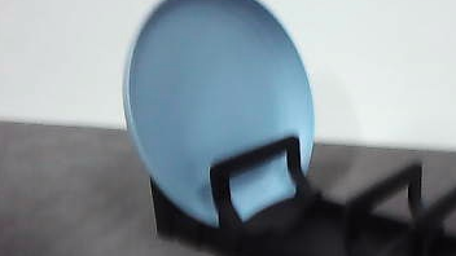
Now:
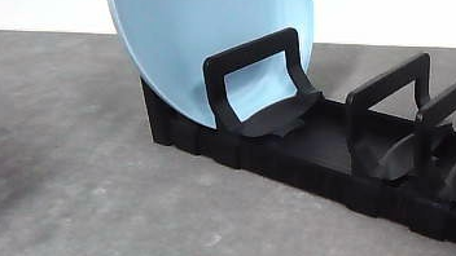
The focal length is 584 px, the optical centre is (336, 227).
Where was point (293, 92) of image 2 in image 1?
[292, 193]
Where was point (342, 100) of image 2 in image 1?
[340, 201]
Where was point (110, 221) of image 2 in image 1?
out of view
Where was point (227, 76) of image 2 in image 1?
[231, 179]
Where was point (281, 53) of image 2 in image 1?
[283, 155]
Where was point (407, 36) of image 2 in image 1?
[400, 139]
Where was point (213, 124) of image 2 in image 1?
[216, 224]
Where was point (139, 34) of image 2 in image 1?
[152, 139]
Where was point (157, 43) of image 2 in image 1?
[168, 147]
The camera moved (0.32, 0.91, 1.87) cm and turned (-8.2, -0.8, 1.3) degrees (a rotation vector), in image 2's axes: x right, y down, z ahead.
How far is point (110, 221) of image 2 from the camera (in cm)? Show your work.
Match in image 1: out of view, so can't triangulate
Depth ≈ 38.2 cm
